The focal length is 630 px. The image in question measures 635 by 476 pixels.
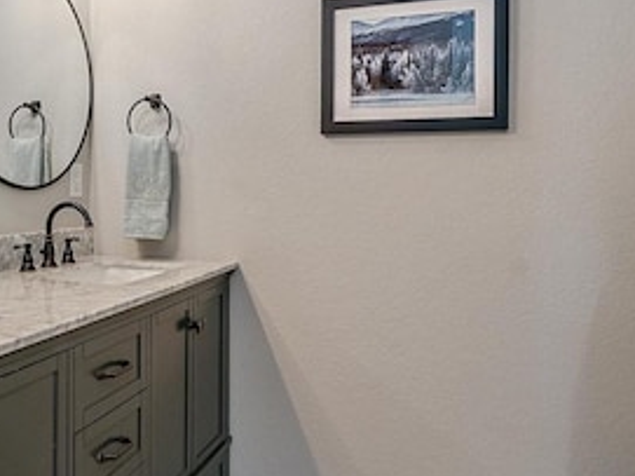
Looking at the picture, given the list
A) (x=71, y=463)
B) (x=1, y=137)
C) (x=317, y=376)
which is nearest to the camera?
(x=71, y=463)

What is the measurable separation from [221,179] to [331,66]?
529mm

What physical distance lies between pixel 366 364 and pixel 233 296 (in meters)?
0.49

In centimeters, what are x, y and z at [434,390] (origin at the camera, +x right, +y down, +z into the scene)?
(33, 46, 207)

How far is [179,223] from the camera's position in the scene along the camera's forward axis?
7.23ft

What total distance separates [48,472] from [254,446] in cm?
111

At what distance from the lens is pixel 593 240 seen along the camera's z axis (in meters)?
1.94

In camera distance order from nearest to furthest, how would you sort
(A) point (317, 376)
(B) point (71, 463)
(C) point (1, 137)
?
(B) point (71, 463), (C) point (1, 137), (A) point (317, 376)

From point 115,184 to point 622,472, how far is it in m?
1.81

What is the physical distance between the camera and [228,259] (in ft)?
7.15

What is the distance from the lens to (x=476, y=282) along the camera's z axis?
2.02m

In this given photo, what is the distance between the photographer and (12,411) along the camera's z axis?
1074 mm

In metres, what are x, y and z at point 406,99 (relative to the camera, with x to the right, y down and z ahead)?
(0.25, -0.43, 2.00)

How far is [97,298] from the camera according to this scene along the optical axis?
1.45 m

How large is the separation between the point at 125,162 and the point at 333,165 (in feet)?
2.54

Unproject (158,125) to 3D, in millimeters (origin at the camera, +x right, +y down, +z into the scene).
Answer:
(-589, -412, 2197)

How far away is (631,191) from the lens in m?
1.91

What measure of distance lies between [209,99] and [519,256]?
1103 mm

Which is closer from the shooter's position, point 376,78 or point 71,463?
point 71,463

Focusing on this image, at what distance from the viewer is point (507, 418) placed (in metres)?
2.04

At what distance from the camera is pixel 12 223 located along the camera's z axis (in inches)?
74.3

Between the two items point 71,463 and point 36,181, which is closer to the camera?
point 71,463

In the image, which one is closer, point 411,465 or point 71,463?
point 71,463
